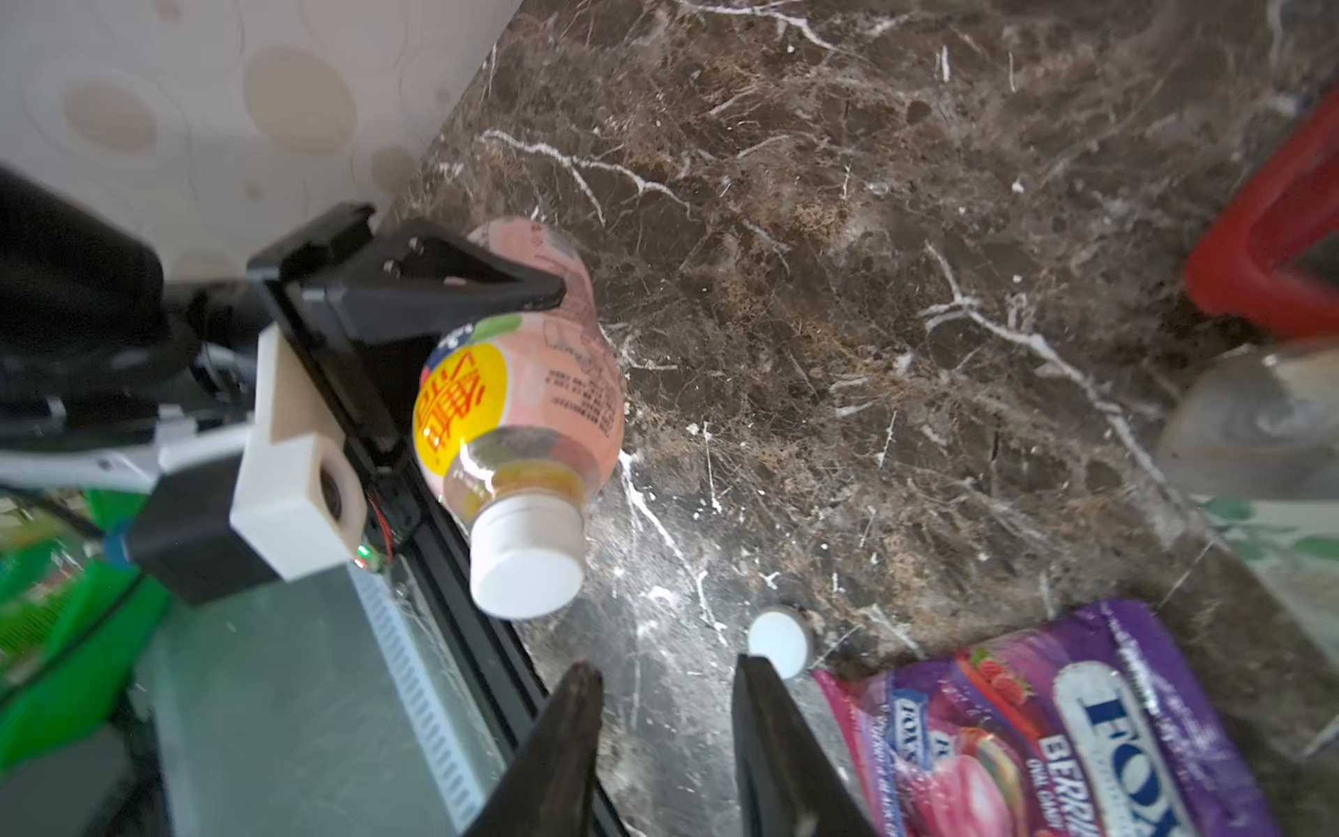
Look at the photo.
Planning a pinch grasp on the white bottle cap @ 527,536: how wide is it, in millimetres? Just the number. Answer: 30
I'd like the distance from the camera to the white bottle cap @ 527,536. In millimetres, please. Just the number. Answer: 121
